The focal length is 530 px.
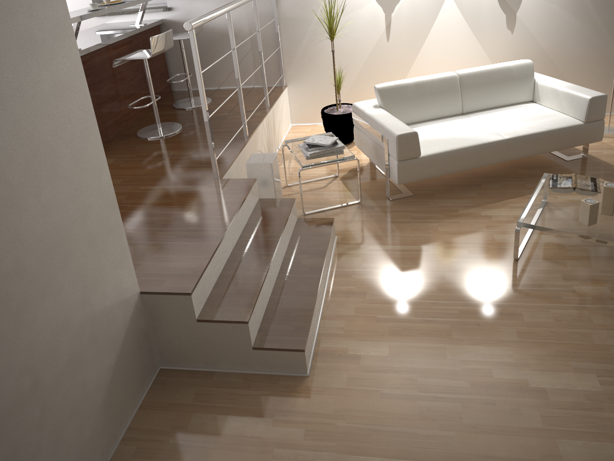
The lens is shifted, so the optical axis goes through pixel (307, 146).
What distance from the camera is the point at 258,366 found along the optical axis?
2.50 metres

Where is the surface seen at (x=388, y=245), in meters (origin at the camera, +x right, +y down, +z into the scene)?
(0.53, 0.64, 3.42)

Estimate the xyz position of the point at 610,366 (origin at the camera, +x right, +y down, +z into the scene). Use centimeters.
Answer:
(136, 98, 235)

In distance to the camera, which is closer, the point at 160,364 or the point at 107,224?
the point at 107,224

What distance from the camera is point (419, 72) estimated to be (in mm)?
5351

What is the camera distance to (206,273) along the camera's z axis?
259cm

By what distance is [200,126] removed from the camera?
4.60 m

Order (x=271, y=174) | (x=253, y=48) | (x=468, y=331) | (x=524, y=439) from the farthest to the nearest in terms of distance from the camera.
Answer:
(x=253, y=48) → (x=271, y=174) → (x=468, y=331) → (x=524, y=439)

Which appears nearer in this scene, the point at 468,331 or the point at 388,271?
the point at 468,331

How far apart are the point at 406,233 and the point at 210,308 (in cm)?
153

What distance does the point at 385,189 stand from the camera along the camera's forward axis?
4143 mm

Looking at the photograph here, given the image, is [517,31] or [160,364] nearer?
[160,364]

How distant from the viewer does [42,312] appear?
5.85ft

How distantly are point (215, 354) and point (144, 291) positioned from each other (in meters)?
0.46

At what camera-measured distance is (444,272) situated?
3.10 m

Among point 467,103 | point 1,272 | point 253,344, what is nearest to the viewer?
point 1,272

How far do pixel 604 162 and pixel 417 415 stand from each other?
297 cm

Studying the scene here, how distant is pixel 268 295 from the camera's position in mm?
2762

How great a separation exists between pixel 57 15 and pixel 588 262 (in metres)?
3.02

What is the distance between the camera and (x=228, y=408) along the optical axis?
2.33 m

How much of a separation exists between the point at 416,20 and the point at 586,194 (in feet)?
8.28

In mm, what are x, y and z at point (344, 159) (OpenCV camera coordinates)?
(272, 94, 3817)

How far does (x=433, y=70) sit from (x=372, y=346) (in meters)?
3.37
